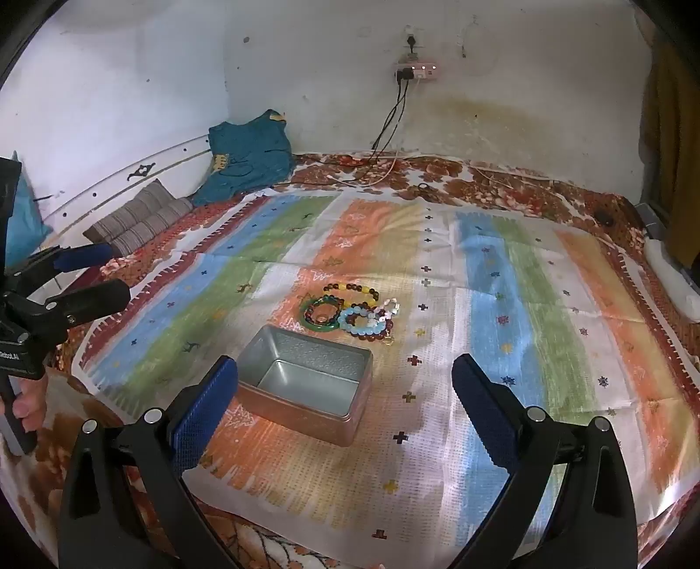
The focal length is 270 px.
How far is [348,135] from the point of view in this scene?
3.478 ft

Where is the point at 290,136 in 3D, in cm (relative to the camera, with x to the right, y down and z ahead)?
(-28.8, -73.0, 114.5)

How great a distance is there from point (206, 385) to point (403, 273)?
44.8 centimetres

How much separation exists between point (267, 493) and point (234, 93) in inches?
62.69

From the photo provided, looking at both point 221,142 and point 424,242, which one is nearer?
point 424,242

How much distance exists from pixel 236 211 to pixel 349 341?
639mm

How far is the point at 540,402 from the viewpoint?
268 mm

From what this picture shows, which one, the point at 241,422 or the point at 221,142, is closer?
the point at 241,422

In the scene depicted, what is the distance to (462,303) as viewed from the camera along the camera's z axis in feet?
1.38

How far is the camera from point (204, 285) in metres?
0.50

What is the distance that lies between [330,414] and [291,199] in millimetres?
759

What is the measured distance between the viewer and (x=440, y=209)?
28.55 inches

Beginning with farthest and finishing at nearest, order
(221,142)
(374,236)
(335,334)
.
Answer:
(221,142)
(374,236)
(335,334)

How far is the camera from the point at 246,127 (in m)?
1.08

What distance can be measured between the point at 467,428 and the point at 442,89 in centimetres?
110.9

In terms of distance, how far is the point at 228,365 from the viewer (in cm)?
9.8

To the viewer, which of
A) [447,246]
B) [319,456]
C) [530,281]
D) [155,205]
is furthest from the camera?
[155,205]

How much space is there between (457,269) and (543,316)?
0.20 metres

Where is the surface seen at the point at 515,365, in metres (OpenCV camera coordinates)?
(0.240, 0.114, 0.324)

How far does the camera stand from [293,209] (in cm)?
76.9

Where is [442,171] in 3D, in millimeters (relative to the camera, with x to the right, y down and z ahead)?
(358, -441, 924)

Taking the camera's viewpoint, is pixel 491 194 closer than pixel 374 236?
No

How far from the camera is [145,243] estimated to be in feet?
2.18
